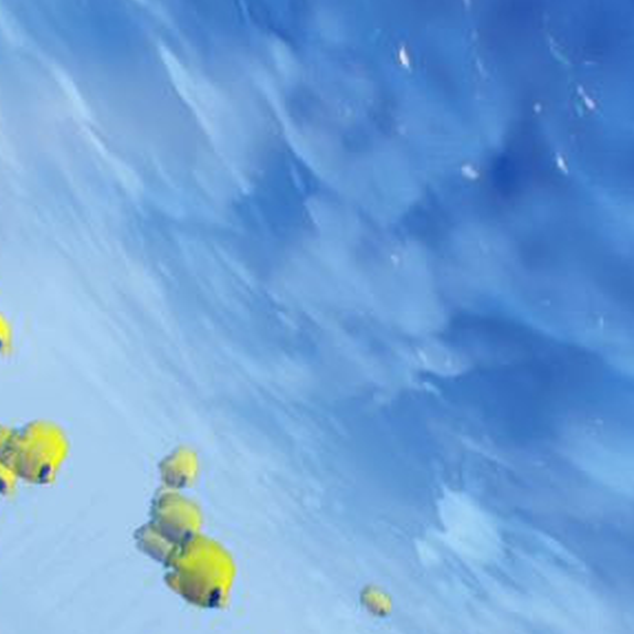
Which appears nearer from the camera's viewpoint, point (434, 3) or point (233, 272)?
point (434, 3)

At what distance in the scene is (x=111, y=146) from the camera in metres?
19.1

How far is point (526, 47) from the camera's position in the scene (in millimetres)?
8219

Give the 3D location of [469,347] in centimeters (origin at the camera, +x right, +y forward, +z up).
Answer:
(275, 1253, -61)

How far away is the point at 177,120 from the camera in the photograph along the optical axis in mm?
15493

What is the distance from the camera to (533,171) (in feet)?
30.0

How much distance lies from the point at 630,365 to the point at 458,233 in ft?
10.5

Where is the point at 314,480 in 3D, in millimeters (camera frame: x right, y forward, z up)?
(-39, 24722, -5932)

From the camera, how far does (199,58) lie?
13.4 m

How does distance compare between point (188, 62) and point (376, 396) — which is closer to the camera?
point (188, 62)

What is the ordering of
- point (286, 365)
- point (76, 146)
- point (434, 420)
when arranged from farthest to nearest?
point (76, 146) > point (286, 365) > point (434, 420)

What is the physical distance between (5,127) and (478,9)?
2039 centimetres

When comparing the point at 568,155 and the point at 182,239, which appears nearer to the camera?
the point at 568,155

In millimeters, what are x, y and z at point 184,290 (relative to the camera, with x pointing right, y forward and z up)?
(-3952, 22013, 652)

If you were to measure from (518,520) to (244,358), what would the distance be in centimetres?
1009

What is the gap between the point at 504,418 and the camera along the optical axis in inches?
514

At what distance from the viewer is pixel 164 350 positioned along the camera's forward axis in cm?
2836

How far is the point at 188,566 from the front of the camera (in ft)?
16.7

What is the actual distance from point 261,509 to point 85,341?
13.8 meters

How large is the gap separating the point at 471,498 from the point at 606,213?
30.8 feet

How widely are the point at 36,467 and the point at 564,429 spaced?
29.0 feet

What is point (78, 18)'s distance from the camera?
16001 mm

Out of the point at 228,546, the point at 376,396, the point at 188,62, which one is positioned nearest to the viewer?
the point at 188,62
